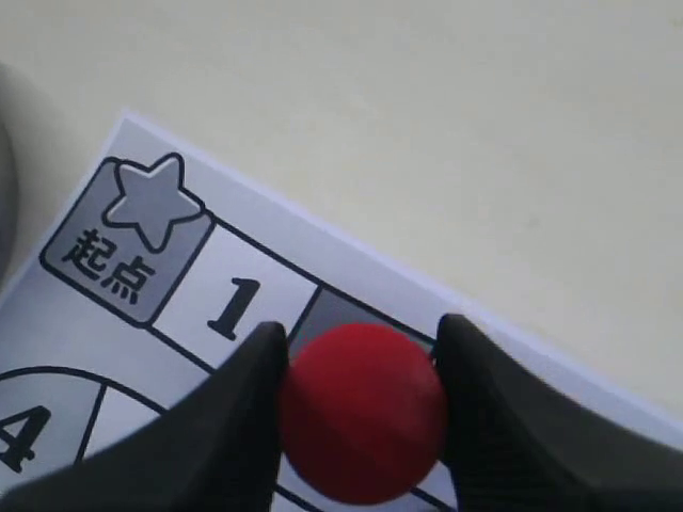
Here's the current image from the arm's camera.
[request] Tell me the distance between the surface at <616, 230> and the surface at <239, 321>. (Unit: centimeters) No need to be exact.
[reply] 14 cm
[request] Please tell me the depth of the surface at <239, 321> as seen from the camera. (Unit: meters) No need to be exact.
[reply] 0.19 m
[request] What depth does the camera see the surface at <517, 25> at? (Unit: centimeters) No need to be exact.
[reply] 20 cm
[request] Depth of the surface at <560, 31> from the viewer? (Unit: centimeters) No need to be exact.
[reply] 20 cm
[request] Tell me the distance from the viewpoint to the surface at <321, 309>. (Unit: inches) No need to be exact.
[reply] 7 in
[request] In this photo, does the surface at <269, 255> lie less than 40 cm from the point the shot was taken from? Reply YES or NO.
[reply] YES
